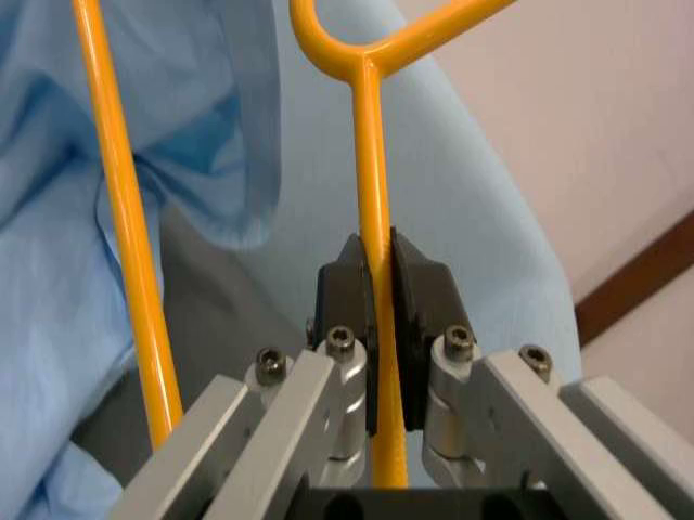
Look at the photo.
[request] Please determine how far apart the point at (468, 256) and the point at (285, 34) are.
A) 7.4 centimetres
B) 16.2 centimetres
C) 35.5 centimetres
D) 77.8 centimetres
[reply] C
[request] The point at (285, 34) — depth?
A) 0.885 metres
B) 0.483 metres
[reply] B
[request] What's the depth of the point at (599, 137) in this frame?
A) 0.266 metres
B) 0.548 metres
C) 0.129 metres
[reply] B
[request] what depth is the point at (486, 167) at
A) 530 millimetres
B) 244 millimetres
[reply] A
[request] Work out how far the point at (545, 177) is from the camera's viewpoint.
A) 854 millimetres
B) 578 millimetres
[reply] B
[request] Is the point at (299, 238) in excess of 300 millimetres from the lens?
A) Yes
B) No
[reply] A
